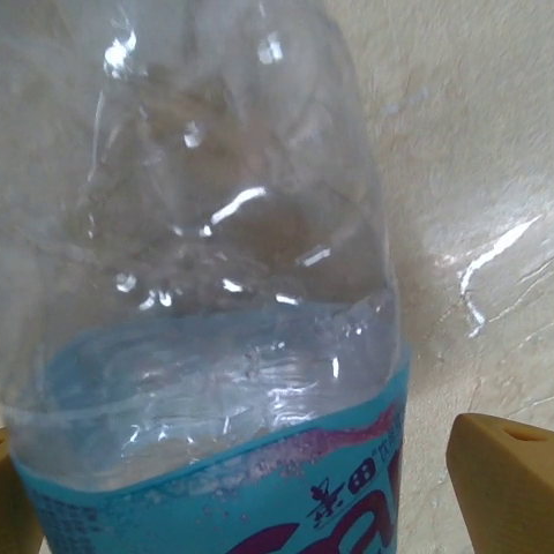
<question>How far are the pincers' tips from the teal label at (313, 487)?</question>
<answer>1.3 inches</answer>
